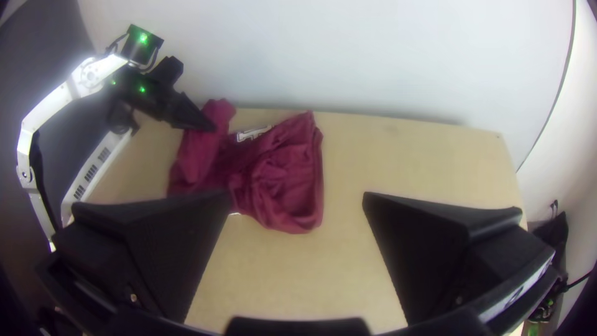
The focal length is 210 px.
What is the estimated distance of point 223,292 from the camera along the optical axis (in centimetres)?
26.2

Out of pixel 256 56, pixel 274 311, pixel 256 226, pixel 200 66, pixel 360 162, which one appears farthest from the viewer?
pixel 200 66

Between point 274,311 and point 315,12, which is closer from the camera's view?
point 274,311

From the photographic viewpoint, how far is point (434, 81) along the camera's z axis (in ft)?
1.526

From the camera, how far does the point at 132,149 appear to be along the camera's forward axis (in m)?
0.618

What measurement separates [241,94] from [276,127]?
34.4cm

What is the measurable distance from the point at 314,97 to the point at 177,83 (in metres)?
0.616

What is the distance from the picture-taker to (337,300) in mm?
233

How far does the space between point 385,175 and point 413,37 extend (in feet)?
1.093

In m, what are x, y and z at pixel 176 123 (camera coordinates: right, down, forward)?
(-0.197, -0.031, 0.301)

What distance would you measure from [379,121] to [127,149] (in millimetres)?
863

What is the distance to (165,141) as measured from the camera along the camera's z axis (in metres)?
0.595

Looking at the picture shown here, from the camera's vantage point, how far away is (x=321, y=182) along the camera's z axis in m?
0.374

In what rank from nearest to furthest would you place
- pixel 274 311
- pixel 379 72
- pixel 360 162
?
pixel 274 311 < pixel 360 162 < pixel 379 72

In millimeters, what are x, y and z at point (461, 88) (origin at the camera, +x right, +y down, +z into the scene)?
(437, -147, 438)

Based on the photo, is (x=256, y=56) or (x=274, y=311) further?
(x=256, y=56)

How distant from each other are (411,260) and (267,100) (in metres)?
0.696

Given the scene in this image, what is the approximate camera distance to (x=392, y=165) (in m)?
0.375

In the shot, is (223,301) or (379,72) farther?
(379,72)

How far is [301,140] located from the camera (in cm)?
43.5

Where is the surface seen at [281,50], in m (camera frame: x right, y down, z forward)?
(-0.050, -0.257, 0.559)

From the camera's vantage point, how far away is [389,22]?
407mm

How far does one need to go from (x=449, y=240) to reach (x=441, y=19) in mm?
515
